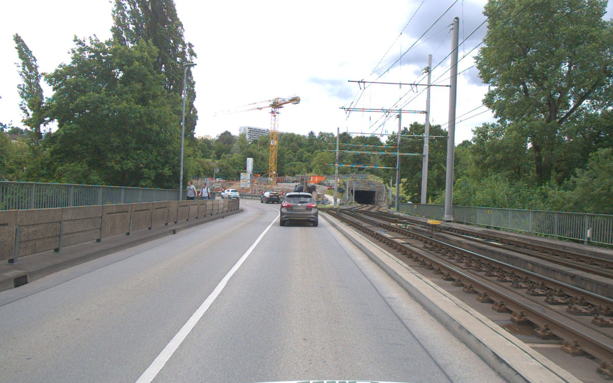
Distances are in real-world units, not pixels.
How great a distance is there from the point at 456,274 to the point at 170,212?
38.7 ft

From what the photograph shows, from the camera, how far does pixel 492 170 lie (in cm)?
5607

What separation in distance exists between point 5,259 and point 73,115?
28.0 meters

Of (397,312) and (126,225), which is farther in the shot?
(126,225)

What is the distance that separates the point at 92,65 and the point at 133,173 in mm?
6717

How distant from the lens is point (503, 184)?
48.6 meters

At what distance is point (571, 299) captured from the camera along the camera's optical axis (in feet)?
25.9

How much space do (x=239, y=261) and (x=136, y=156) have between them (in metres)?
21.1

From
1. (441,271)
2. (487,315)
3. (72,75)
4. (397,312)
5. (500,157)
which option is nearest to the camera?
(487,315)

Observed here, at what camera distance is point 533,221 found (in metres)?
21.4

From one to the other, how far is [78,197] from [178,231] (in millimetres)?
3387

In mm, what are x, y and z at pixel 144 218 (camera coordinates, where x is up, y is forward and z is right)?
(-749, 15448, -4793)

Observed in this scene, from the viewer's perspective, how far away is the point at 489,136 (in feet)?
183

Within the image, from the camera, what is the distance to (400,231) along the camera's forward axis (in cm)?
2215

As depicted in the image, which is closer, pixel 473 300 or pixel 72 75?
pixel 473 300

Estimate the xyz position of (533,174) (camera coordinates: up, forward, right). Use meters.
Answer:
(1.74, 54.55, 23.83)

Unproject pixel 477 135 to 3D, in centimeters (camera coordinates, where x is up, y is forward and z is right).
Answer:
(601, 5827, 1920)

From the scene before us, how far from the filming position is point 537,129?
5276 centimetres

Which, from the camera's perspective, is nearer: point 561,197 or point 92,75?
point 92,75

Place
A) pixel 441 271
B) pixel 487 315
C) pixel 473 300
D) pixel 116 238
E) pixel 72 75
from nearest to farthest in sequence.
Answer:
pixel 487 315, pixel 473 300, pixel 441 271, pixel 116 238, pixel 72 75

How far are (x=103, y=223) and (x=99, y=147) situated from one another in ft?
72.0

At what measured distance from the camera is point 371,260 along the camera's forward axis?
11.9 m

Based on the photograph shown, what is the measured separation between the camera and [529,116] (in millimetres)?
56003
